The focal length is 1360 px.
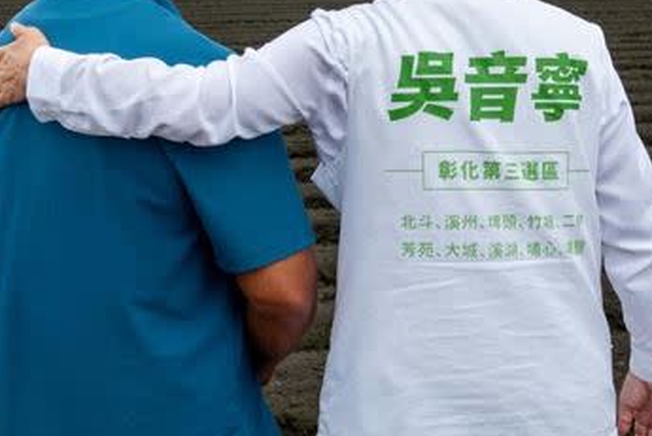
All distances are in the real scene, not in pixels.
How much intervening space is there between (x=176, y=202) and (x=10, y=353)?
292 mm

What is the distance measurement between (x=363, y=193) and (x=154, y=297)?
0.96ft

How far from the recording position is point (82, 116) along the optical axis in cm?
162

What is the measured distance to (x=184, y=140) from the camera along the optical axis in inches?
64.3

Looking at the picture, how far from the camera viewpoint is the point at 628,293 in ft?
6.01

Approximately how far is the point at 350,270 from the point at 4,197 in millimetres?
450

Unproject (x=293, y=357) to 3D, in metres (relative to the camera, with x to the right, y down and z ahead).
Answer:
(-0.11, 0.48, 4.66)

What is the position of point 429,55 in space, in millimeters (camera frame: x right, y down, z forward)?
(129, -202, 1682)

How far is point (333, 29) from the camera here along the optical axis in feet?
5.57

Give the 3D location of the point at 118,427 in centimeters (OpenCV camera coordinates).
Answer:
(-26, 26, 168)

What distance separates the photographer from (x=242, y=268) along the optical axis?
66.1 inches

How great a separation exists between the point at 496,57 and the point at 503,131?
0.09m

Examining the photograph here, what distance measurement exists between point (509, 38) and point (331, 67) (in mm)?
225

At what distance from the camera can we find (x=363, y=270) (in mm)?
1724

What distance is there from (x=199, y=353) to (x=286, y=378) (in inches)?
109

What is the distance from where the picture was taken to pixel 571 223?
1.74 metres

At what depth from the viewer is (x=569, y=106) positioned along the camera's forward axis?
5.61 feet

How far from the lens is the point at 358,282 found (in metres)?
1.73
